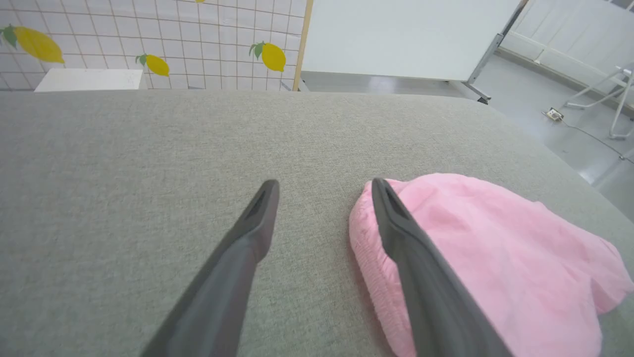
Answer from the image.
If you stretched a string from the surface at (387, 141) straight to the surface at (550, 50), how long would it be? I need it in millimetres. Roughly 3473 millimetres in a straight line.
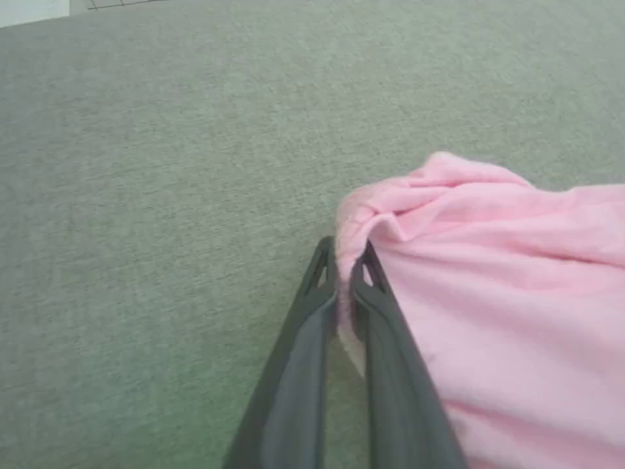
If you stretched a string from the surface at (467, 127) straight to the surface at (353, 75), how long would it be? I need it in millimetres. Roughly 71 millimetres in a straight line.
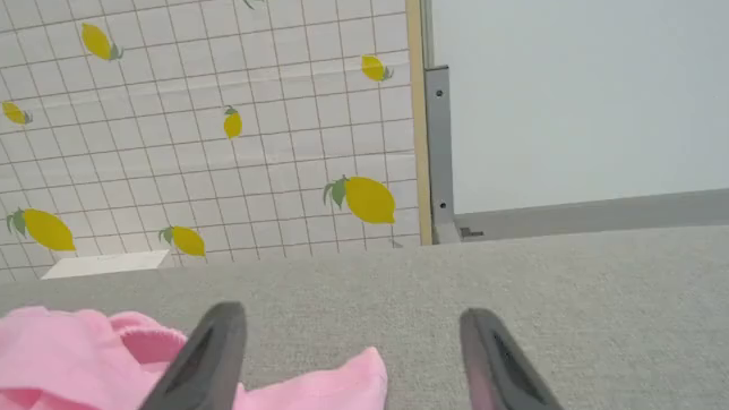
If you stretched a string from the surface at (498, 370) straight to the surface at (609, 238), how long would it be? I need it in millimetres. Roughly 382 millimetres in a straight line.
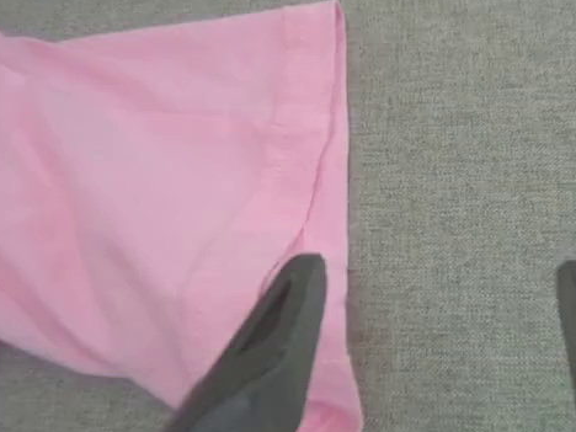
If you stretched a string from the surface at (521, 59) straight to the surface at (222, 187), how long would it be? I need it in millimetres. Roughly 99 millimetres in a straight line.
